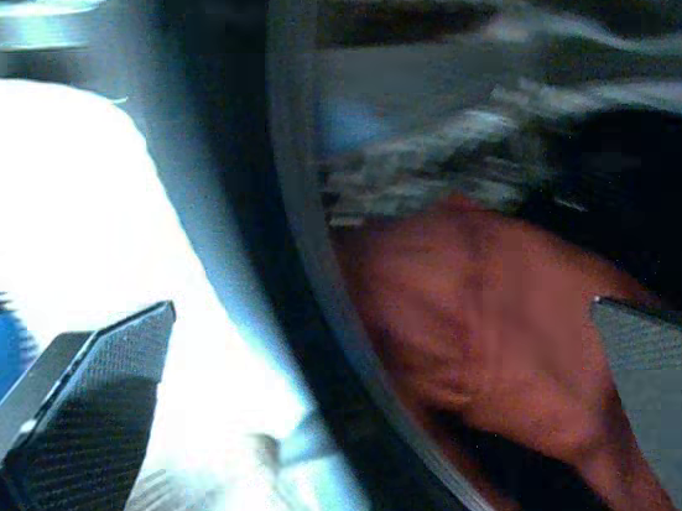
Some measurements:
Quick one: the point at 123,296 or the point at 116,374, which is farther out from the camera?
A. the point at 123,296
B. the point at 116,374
A.
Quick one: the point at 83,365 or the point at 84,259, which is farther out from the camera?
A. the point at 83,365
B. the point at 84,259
B.
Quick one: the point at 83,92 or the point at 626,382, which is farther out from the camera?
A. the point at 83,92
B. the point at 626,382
A.
